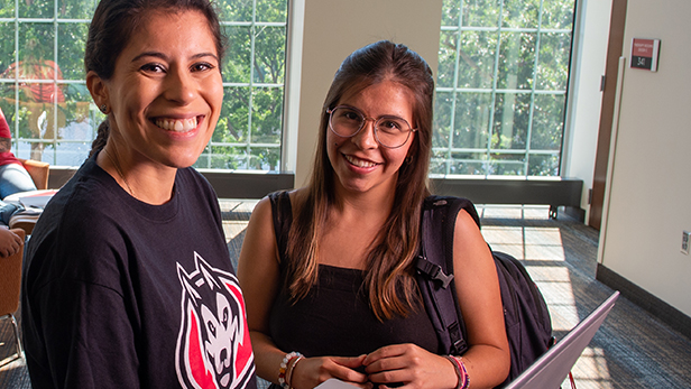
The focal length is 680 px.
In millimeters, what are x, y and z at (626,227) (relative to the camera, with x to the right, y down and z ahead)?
(1977, 232, 4878)

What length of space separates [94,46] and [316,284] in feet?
2.46

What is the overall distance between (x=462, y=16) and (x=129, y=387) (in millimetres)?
6934

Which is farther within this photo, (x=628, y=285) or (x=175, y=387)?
(x=628, y=285)

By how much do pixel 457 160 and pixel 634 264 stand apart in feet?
10.1

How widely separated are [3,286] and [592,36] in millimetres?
6086

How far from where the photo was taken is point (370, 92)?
155cm

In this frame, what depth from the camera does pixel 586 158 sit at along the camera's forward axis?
285 inches

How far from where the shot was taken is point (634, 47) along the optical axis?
4.75 meters

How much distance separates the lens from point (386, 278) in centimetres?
150

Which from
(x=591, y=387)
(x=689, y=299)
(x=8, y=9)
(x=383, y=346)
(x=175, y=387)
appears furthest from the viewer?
(x=8, y=9)

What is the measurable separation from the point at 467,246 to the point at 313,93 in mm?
5014

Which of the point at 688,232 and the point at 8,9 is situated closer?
the point at 688,232

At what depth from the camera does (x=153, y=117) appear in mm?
997

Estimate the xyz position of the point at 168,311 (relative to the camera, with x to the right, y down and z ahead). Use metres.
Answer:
(-0.26, 0.17, 0.97)

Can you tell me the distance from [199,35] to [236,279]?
45cm

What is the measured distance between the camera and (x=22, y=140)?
23.0ft

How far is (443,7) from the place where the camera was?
7344 millimetres

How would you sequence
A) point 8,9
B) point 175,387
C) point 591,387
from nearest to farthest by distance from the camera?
point 175,387 < point 591,387 < point 8,9

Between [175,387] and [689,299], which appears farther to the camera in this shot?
[689,299]

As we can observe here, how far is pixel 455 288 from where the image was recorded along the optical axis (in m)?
1.54

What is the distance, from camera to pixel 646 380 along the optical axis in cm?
348

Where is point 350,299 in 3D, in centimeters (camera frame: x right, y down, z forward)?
(1, 24, 153)
